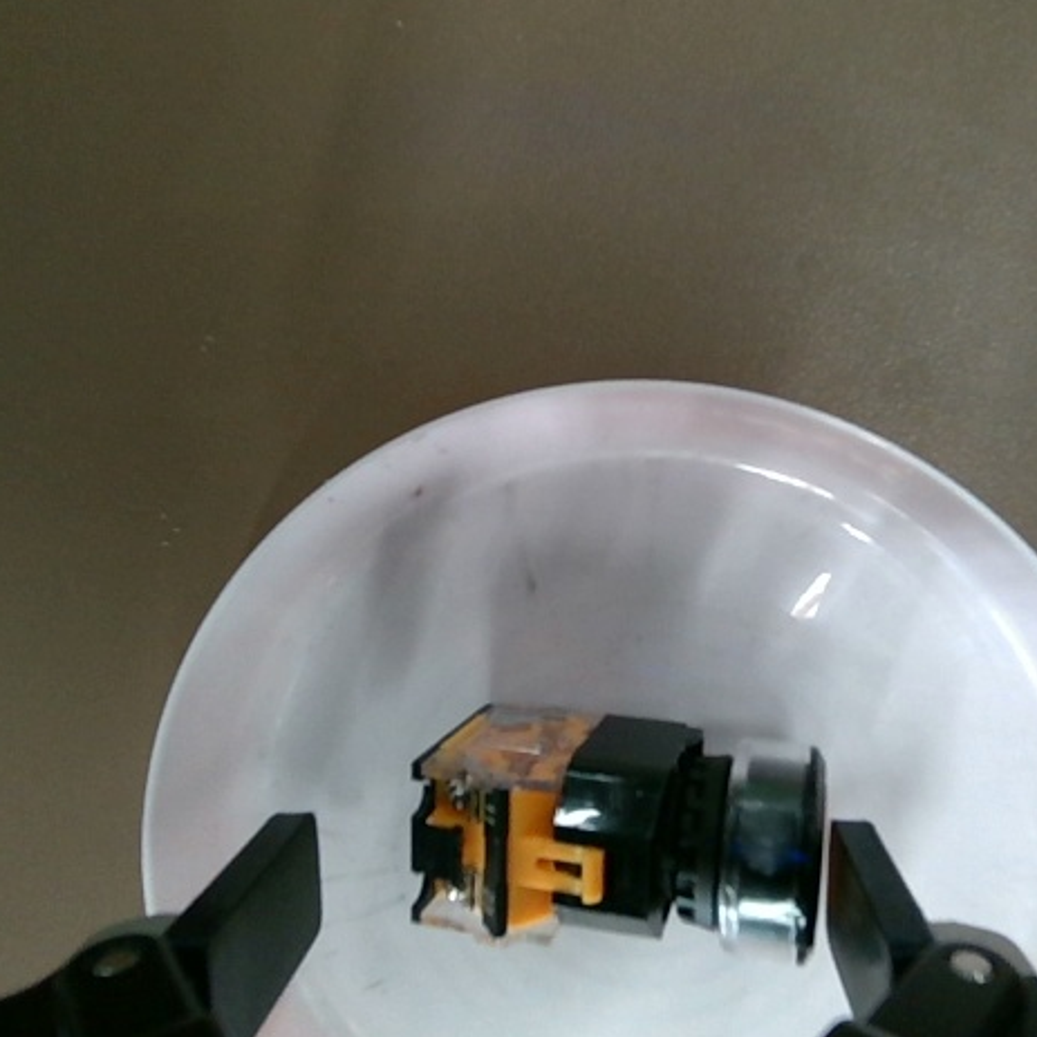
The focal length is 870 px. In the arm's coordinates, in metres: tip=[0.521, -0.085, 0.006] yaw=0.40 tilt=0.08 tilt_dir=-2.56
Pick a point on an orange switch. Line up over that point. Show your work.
Orange switch: pixel (601, 845)
Going straight down, the gripper lands at: (582, 841)
Gap right in the image ~ 0.006 m
Gap up in the image ~ 0.013 m
Image right, in the arm's axes = (cos(yaw), sin(yaw)) = (cos(0.40), sin(0.40)) = (0.921, 0.389)
Image up, in the arm's axes = (-sin(yaw), cos(yaw)) = (-0.389, 0.921)
Move = gap right * image right + gap up * image up = 0.006 * (0.921, 0.389) + 0.013 * (-0.389, 0.921) = (0.000, 0.014) m
Goal = tip + move = (0.521, -0.085) + (0.000, 0.014) = (0.521, -0.071) m
Length of the move = sqrt(0.000**2 + 0.014**2) = 0.014 m
Lined up before the move (within 0.02 m)? 0.014 < 0.02, so yes
